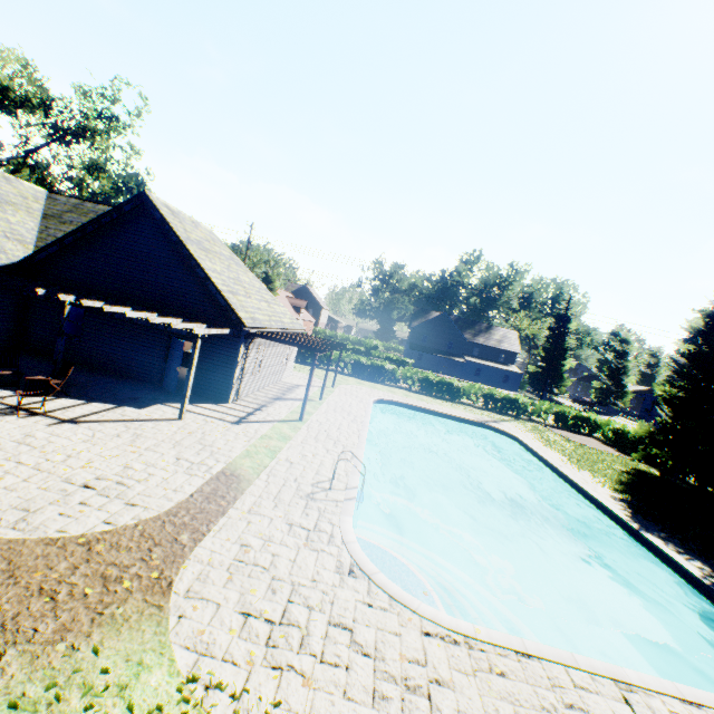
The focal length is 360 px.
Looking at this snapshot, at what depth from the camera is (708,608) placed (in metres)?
9.45

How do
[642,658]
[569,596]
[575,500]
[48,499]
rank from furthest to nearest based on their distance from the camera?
[575,500]
[569,596]
[642,658]
[48,499]

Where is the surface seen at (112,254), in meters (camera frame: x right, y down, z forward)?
(-10.51, -4.38, 15.32)

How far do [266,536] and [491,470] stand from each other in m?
21.0

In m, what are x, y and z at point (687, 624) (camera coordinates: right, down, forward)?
(9.16, 7.40, 9.89)

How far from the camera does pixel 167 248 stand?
1511cm

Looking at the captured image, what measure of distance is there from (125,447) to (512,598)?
11726mm

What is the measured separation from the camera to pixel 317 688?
14.6 ft

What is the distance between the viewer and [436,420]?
2570 centimetres

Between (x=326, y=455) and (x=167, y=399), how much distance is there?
6.79m

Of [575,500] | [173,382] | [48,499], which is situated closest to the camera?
[48,499]

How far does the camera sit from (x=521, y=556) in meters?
13.3

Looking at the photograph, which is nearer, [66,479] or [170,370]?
[66,479]

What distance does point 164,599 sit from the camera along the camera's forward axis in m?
5.20

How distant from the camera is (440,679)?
499 cm

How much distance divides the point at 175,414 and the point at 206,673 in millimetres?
9624

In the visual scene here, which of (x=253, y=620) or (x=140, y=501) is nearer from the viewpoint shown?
(x=253, y=620)

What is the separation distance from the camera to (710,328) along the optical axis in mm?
20297

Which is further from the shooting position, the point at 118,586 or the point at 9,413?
the point at 9,413

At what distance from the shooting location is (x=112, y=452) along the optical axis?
29.4 ft

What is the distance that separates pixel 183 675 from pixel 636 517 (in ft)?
52.4

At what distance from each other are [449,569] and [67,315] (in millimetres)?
14975

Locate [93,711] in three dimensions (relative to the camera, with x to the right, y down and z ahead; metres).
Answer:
(-2.74, 3.68, 3.71)
